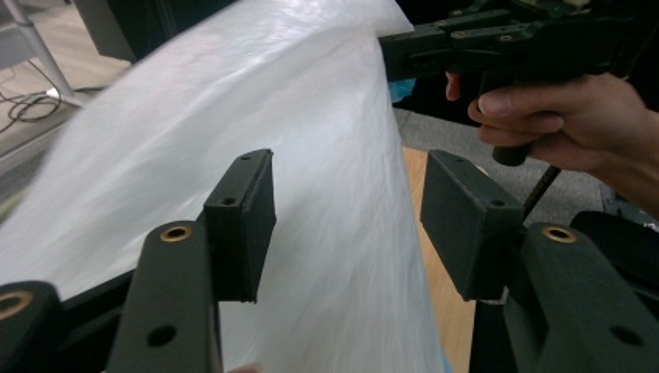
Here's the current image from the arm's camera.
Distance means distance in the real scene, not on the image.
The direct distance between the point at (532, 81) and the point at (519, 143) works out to 2 inches.
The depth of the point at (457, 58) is 7 inches.
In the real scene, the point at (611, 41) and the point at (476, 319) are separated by 11 inches, point to point.
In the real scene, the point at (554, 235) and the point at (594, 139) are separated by 8 inches, point to point.
